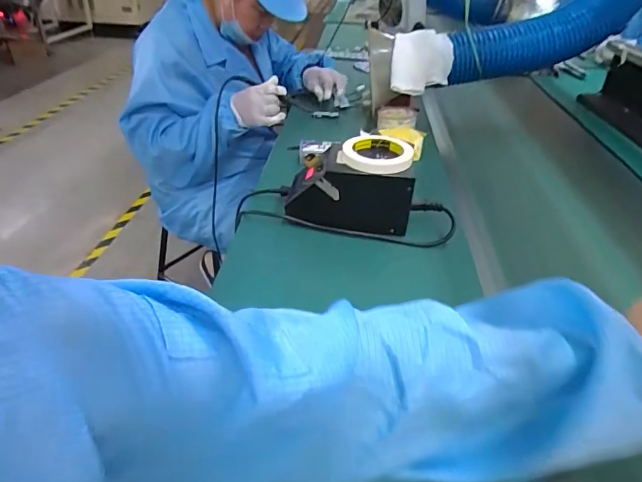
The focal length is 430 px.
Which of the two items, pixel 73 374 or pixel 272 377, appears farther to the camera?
pixel 272 377

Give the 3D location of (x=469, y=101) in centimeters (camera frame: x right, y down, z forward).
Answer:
(34.3, -32.5, 101.6)

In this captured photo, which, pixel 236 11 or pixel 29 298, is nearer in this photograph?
pixel 29 298

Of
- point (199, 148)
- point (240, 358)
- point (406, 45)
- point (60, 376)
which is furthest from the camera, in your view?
point (199, 148)

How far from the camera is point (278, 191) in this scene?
2.402 feet

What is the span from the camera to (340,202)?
642mm

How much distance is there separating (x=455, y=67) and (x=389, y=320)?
807mm

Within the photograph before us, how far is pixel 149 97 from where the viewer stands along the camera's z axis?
97.4 cm

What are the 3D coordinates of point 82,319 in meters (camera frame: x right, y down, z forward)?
(-0.129, 0.042, 0.229)

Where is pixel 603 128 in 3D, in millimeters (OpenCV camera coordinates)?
(659, -266, 1046)

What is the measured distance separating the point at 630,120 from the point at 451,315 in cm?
102.9

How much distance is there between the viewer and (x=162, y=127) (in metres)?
0.967

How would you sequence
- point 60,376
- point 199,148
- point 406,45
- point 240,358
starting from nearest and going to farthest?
point 60,376 < point 240,358 < point 406,45 < point 199,148

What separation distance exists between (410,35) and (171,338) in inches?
36.59

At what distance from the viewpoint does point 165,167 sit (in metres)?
1.060

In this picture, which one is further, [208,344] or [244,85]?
[244,85]

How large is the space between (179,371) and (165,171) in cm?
90.5

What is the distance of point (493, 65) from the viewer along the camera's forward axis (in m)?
0.993

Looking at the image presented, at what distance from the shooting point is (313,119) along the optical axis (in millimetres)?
1058

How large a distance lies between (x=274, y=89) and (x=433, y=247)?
0.521 meters

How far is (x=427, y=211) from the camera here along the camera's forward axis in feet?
2.221

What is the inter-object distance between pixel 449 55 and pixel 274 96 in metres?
0.398

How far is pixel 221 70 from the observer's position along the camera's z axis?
1.052m
